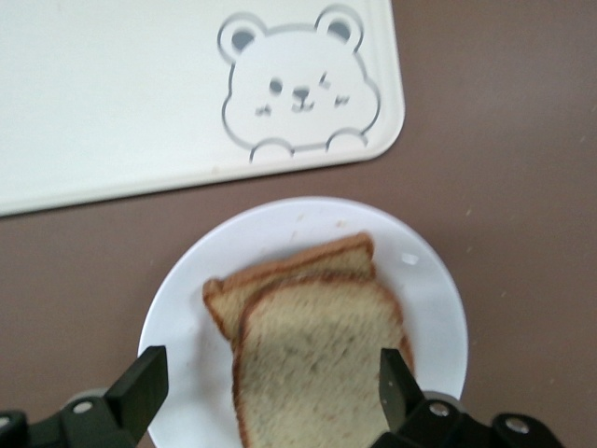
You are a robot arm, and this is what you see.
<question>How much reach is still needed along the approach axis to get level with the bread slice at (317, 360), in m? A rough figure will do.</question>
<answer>Roughly 0.04 m</answer>
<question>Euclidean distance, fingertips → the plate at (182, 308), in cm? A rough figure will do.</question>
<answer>Roughly 9 cm</answer>
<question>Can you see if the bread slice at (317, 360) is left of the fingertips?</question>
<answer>No</answer>
